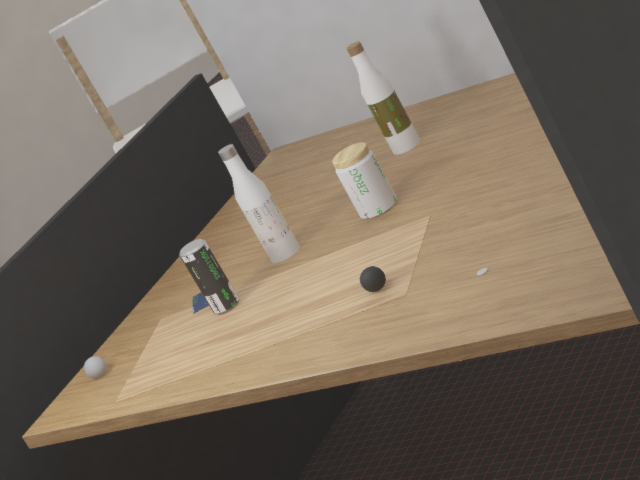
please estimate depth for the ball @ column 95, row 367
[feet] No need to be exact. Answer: 10 feet
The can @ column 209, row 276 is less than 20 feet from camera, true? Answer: yep
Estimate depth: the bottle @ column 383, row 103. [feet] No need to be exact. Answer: 11 feet
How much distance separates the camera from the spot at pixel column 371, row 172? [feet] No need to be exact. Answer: 10 feet
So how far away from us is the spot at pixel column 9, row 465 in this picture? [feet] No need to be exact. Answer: 10 feet
